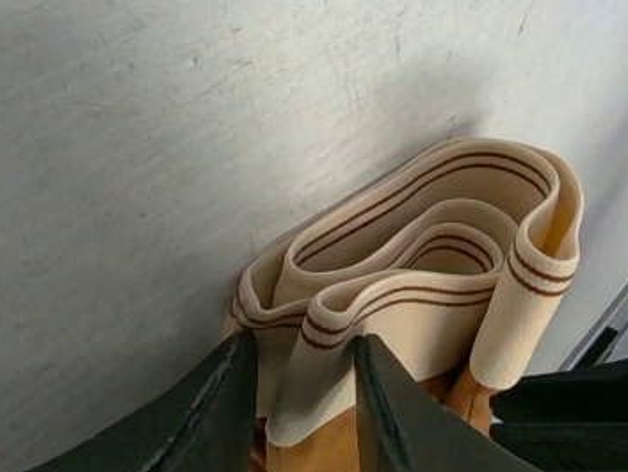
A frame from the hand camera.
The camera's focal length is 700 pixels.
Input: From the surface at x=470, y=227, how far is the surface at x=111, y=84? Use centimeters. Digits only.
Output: 9.0
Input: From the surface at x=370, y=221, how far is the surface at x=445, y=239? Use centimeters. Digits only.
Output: 1.8
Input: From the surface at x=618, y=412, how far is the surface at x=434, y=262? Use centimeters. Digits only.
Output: 18.8
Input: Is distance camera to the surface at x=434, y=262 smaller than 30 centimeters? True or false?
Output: True
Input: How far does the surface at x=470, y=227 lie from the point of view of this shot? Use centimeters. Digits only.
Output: 16.0
